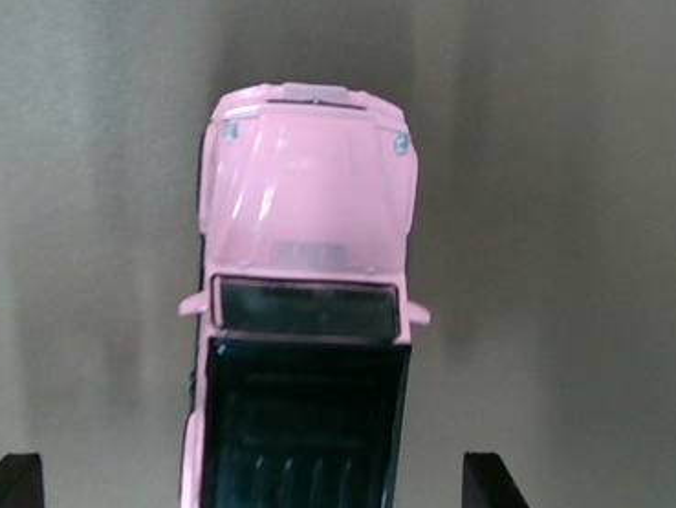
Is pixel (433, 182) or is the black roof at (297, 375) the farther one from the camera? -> Pixel (433, 182)
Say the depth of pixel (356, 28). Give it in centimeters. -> 17.9 centimeters
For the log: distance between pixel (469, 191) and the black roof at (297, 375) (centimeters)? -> 8.1 centimeters
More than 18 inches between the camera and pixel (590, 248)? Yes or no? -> No
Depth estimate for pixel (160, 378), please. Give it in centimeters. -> 19.6 centimeters
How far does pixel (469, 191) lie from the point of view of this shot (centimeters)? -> 19.5 centimeters
